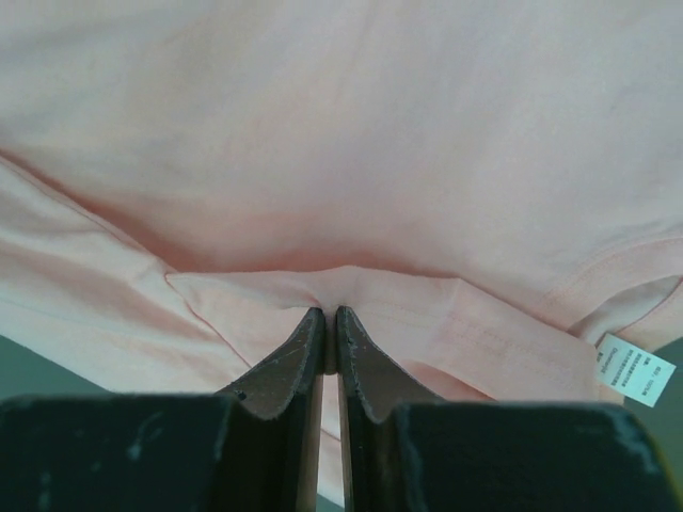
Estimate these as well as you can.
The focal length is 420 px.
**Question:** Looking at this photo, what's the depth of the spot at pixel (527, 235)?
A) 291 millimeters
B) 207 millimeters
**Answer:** B

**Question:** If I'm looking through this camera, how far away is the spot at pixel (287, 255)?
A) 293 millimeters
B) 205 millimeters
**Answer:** B

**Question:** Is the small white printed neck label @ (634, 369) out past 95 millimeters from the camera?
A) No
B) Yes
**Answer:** B

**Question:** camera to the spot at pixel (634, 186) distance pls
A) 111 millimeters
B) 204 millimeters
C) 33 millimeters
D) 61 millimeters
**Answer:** B

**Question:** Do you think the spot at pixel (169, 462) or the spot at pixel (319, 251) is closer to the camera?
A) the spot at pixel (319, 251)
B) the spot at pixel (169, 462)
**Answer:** B

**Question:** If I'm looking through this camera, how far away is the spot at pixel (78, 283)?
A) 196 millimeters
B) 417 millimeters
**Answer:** A

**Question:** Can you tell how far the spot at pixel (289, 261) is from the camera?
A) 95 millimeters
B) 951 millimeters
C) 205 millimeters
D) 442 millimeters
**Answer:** C

